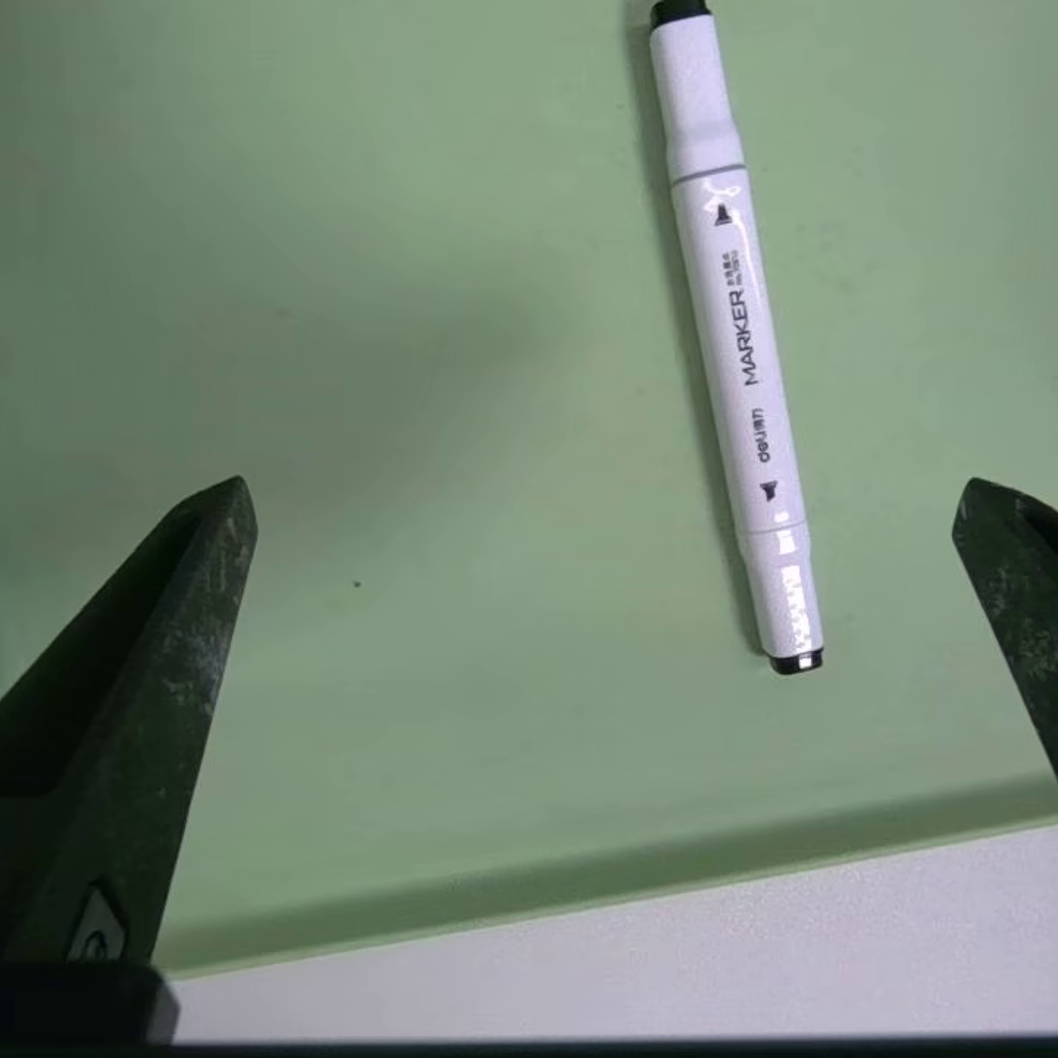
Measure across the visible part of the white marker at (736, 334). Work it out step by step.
Actual size ≈ 1.7 cm
Endpoints: (698, 341), (774, 328)
Size in the image = √((774 - 698)² + (341 - 328)²) = 77 px
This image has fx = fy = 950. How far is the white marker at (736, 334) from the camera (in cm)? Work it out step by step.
Distance from the camera = focal length · actual size / size in the image = 950 · 1.7 / 77 = 21.0 cm
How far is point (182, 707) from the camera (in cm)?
9.7
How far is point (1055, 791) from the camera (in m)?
0.25
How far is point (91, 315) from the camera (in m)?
0.21
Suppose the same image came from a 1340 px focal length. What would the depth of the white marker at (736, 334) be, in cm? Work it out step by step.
Distance from the camera = focal length · actual size / size in the image = 1340 · 1.7 / 77 = 29.6 cm
